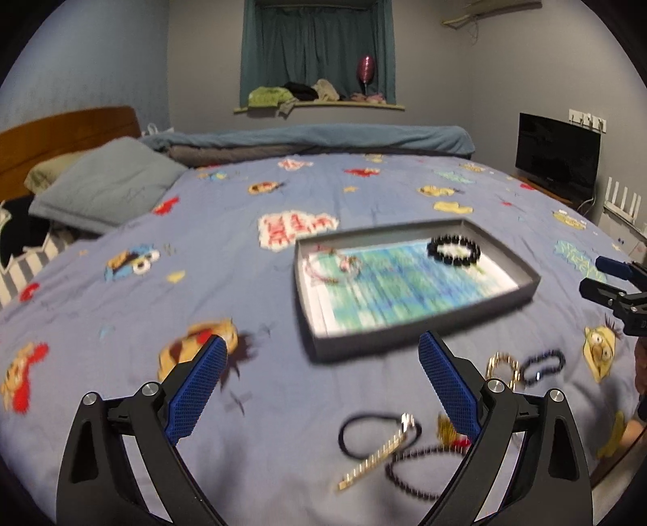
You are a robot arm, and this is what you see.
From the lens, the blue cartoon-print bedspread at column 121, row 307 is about 26.4 cm away.
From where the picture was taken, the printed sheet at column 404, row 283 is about 30.0 cm away.
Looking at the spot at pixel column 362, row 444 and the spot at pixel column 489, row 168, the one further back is the spot at pixel column 489, row 168.
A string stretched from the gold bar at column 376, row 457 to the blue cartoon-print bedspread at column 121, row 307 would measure 35.6 cm.
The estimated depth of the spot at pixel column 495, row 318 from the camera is 23.0 cm.
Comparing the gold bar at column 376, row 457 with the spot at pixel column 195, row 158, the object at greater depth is the spot at pixel column 195, row 158.
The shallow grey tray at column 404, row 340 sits 21.5 cm from the camera.
